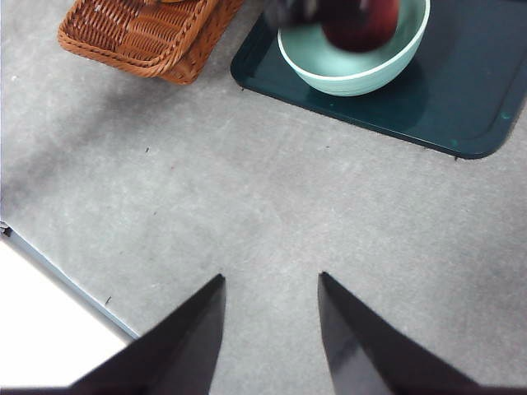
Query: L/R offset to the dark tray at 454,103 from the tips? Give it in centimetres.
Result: right by 14.9 centimetres
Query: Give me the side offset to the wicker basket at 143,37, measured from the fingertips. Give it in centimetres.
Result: left by 15.4 centimetres
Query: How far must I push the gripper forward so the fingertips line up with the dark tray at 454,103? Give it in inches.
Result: 8.1 inches
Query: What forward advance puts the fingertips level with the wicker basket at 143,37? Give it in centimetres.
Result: 39.2 centimetres
